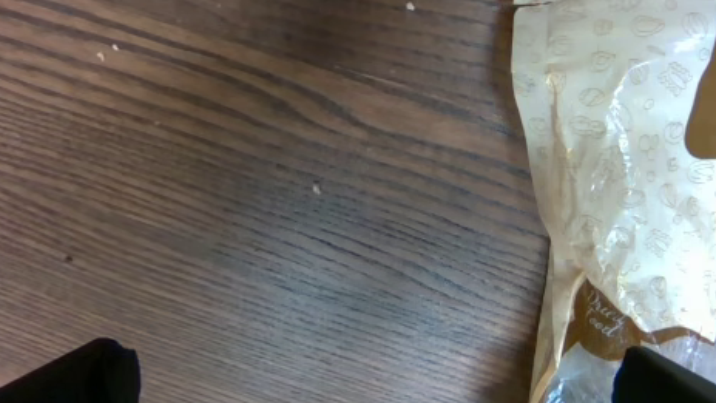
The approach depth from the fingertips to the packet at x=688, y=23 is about 5 cm.
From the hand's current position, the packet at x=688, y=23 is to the right.
